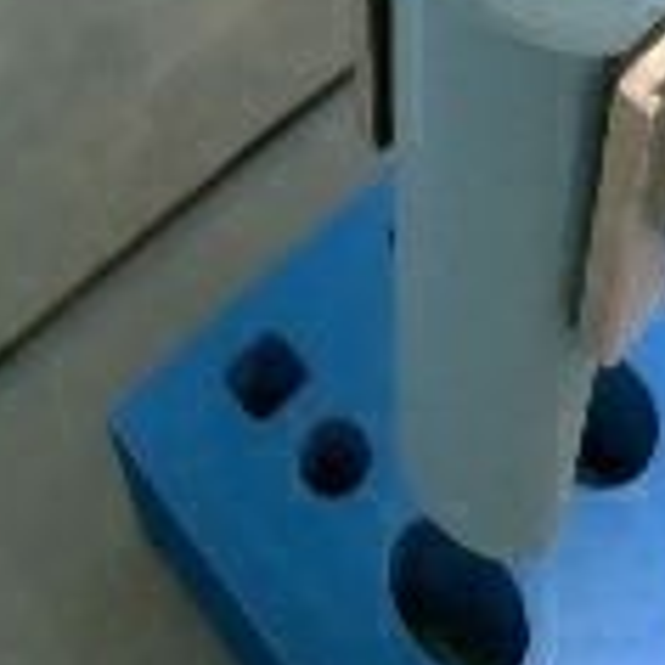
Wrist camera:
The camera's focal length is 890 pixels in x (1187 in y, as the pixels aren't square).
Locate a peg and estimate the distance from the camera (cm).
(498, 267), 13.6 cm

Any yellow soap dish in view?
No

